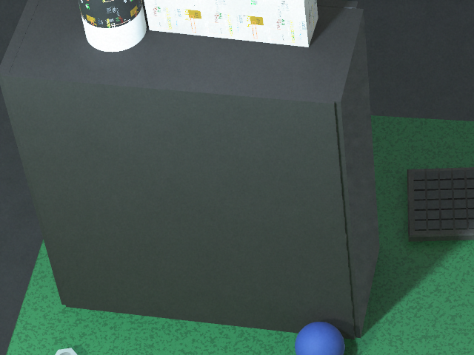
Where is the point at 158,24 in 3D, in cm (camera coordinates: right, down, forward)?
(-9.7, -18.8, 220.9)

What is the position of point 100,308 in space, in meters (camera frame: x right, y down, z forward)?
(-0.192, 0.185, 2.517)

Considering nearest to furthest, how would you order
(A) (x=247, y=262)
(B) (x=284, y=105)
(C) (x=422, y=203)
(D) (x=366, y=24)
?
1. (B) (x=284, y=105)
2. (A) (x=247, y=262)
3. (C) (x=422, y=203)
4. (D) (x=366, y=24)

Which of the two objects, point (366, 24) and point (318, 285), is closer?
point (318, 285)

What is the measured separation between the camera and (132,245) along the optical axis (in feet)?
7.843

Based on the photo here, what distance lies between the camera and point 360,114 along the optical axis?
2258 millimetres

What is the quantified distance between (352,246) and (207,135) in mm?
254

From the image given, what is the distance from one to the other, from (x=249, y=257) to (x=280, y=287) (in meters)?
0.067

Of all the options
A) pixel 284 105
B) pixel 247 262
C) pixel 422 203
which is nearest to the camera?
pixel 284 105

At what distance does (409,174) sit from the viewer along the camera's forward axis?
8.581 ft

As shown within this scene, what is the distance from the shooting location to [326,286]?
236.7 centimetres

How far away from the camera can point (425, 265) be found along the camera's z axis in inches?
99.07

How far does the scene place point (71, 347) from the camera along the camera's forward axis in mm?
2460

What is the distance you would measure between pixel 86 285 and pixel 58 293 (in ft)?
0.183

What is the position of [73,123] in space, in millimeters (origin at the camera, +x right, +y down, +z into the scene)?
(-203, -68, 2230)

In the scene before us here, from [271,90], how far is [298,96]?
0.034 m

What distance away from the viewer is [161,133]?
220.9cm

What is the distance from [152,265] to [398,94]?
1415mm

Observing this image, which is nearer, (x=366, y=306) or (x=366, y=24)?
(x=366, y=306)

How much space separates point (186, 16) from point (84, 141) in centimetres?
21.0

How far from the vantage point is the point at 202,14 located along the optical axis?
2.175 m

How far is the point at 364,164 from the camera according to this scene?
232.7 cm

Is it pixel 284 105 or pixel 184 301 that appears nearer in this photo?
pixel 284 105
